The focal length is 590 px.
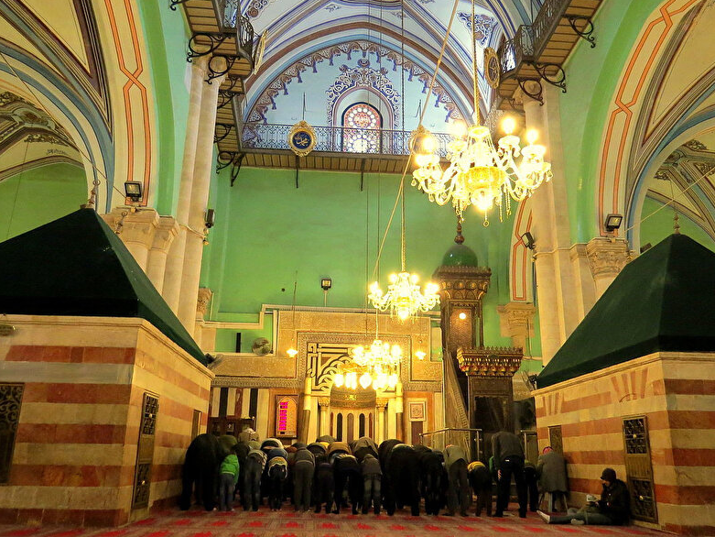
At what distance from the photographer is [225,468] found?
5793 mm

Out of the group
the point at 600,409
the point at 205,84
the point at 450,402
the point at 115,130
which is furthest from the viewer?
the point at 450,402

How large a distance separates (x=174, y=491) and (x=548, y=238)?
6863mm

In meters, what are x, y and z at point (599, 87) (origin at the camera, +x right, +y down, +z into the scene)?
(3.77, -2.82, 9.25)

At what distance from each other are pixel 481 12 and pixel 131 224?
32.5 feet

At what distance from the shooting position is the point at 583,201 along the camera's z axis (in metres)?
9.57

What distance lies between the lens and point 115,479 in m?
4.24

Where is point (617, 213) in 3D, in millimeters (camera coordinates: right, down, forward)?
(4097, -858, 9283)

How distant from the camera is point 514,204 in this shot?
1479cm

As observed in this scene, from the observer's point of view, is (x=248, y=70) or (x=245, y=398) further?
(x=245, y=398)

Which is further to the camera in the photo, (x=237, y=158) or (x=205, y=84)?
(x=237, y=158)

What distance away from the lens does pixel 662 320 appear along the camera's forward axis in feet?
15.5

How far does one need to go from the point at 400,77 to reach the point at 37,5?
971 cm

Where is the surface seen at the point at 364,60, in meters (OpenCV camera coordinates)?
(0.20, -5.58, 16.08)

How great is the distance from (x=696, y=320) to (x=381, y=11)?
42.3ft

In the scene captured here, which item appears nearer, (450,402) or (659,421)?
(659,421)

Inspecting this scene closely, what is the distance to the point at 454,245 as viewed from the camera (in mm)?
14661

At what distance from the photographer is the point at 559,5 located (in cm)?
914

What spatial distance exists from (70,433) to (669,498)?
14.5 ft

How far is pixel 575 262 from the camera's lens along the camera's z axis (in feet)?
30.4

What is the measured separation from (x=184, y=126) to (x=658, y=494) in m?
8.03

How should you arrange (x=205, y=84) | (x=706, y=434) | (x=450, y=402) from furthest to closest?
(x=450, y=402) > (x=205, y=84) > (x=706, y=434)

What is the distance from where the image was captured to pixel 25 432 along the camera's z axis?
431cm
